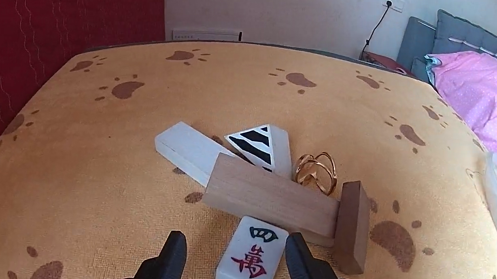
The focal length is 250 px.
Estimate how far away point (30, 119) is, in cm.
22.0
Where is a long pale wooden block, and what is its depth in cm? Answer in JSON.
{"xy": [239, 189], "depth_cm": 14.1}
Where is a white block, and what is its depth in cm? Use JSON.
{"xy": [248, 264], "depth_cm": 12.1}
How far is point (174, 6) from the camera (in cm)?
116.3
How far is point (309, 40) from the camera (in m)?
1.317
